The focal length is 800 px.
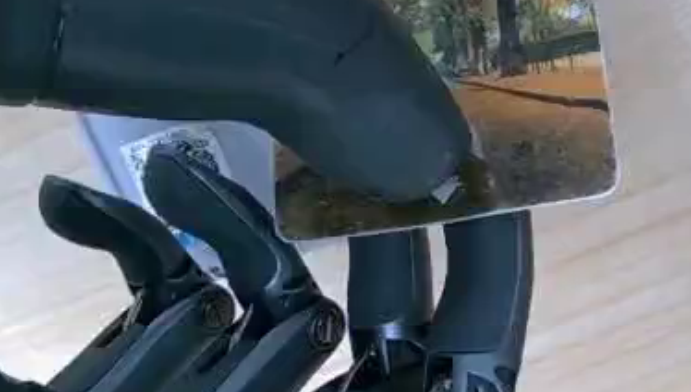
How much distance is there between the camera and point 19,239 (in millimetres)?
221

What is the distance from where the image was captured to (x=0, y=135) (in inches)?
8.35

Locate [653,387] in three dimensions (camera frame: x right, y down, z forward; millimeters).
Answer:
(75, 47, 185)

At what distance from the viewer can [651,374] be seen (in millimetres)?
185

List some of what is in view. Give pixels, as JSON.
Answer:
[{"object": "card", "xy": [446, 8]}]

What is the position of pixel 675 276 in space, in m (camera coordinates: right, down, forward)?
(0.076, 0.018, 0.176)

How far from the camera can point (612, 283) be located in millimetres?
181

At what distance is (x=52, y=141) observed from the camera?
0.209m

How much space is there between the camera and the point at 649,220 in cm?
17.4

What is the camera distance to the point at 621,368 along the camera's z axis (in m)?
0.186

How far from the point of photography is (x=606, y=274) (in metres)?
0.180
